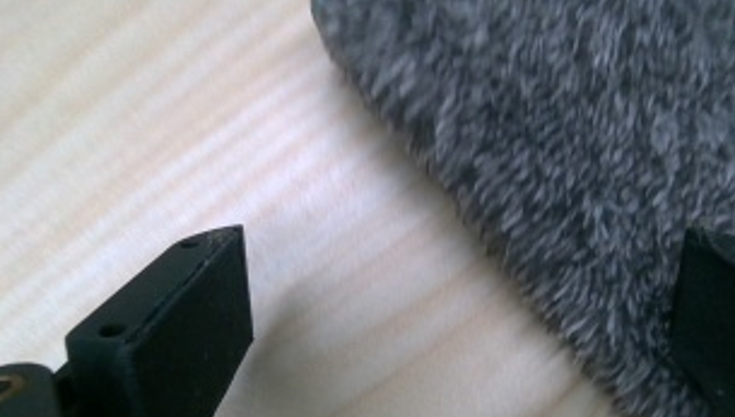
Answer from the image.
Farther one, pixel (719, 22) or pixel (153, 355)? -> Pixel (719, 22).
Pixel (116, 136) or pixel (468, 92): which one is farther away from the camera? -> Pixel (116, 136).
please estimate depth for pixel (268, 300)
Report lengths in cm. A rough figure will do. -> 11 centimeters.
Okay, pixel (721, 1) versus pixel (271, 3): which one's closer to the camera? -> Pixel (721, 1).
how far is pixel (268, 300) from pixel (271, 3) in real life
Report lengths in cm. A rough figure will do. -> 8 centimeters.
